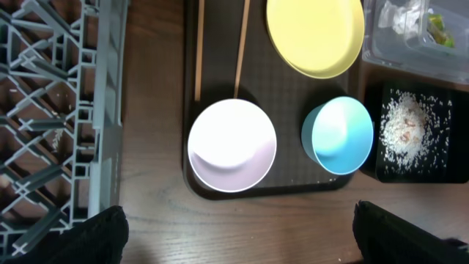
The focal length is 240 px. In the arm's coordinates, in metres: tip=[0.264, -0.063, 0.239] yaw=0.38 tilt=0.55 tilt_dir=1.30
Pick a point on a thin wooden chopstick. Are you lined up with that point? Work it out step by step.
Thin wooden chopstick: pixel (237, 78)
Going straight down, the gripper lands at: (173, 152)
Offset right in the image ≈ 0.091 m
Offset up in the image ≈ 0.108 m
Image right, in the arm's axes = (cos(yaw), sin(yaw)) = (cos(0.38), sin(0.38)) = (0.929, 0.371)
Image up, in the arm's axes = (-sin(yaw), cos(yaw)) = (-0.371, 0.929)
Move = offset right · image right + offset up · image up = 0.091 · (0.929, 0.371) + 0.108 · (-0.371, 0.929) = (0.044, 0.134) m
Target = tip + move = (0.264, -0.063) + (0.044, 0.134) = (0.308, 0.071) m
Distance to move = √(0.044² + 0.134²) = 0.141 m
Lined up (within 0.02 m)? 0.141 ≥ 0.02, so no
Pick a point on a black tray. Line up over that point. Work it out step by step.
Black tray: pixel (286, 92)
Going straight down, the gripper lands at: (173, 152)
Offset right in the image ≈ 0.175 m
Offset up in the image ≈ 0.091 m
Image right, in the arm's axes = (cos(yaw), sin(yaw)) = (cos(0.38), sin(0.38)) = (0.929, 0.371)
Image up, in the arm's axes = (-sin(yaw), cos(yaw)) = (-0.371, 0.929)
Move = offset right · image right + offset up · image up = 0.175 · (0.929, 0.371) + 0.091 · (-0.371, 0.929) = (0.129, 0.149) m
Target = tip + move = (0.264, -0.063) + (0.129, 0.149) = (0.393, 0.086) m
Distance to move = √(0.129² + 0.149²) = 0.197 m
Lined up to begin with (within 0.02 m)? 0.197 ≥ 0.02, so no
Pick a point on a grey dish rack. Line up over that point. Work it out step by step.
Grey dish rack: pixel (61, 123)
Going straight down, the gripper lands at: (173, 152)
Offset right in the image ≈ -0.126 m
Offset up in the image ≈ 0.038 m
Image right, in the arm's axes = (cos(yaw), sin(yaw)) = (cos(0.38), sin(0.38)) = (0.929, 0.371)
Image up, in the arm's axes = (-sin(yaw), cos(yaw)) = (-0.371, 0.929)
Move = offset right · image right + offset up · image up = -0.126 · (0.929, 0.371) + 0.038 · (-0.371, 0.929) = (-0.131, -0.011) m
Target = tip + move = (0.264, -0.063) + (-0.131, -0.011) = (0.133, -0.074) m
Distance to move = √((-0.131)² + (-0.011)²) = 0.131 m
Lined up to begin with (within 0.02 m)? 0.131 ≥ 0.02, so no
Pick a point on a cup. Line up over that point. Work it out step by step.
Cup: pixel (338, 125)
Going straight down, the gripper lands at: (173, 152)
Offset right in the image ≈ 0.271 m
Offset up in the image ≈ 0.040 m
Image right, in the arm's axes = (cos(yaw), sin(yaw)) = (cos(0.38), sin(0.38)) = (0.929, 0.371)
Image up, in the arm's axes = (-sin(yaw), cos(yaw)) = (-0.371, 0.929)
Move = offset right · image right + offset up · image up = 0.271 · (0.929, 0.371) + 0.040 · (-0.371, 0.929) = (0.237, 0.138) m
Target = tip + move = (0.264, -0.063) + (0.237, 0.138) = (0.501, 0.075) m
Distance to move = √(0.237² + 0.138²) = 0.274 m
Lined up to begin with (within 0.02 m)? 0.274 ≥ 0.02, so no
